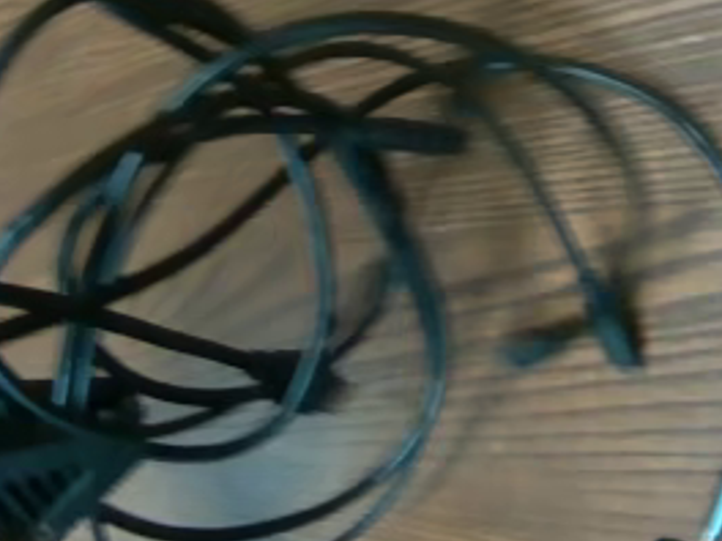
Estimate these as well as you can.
Operator: How far into the scene is the surface at (x=562, y=304), counting from the camera?
Robot: Depth: 29.1cm.
Operator: Please report the distance between the lens and the surface at (x=354, y=441).
Robot: Roughly 38.4cm from the viewpoint.
Operator: Is the surface at (x=304, y=56) farther from the camera than the surface at (x=354, y=539)?
Robot: no
Operator: how far between the surface at (x=512, y=299) and the surface at (x=562, y=304)
Robot: Somewhere around 1.9cm.
Operator: Estimate the distance between the camera and the surface at (x=641, y=6).
Robot: Roughly 24.3cm from the viewpoint.
Operator: Is the surface at (x=392, y=381) less than 20cm out from the lens?
Robot: no
Operator: Depth estimate for the surface at (x=512, y=299), please.
Robot: Looks like 30.4cm.
Operator: Tell me how far it is between the surface at (x=392, y=381) and the surface at (x=304, y=56).
Robot: My estimate is 13.1cm.
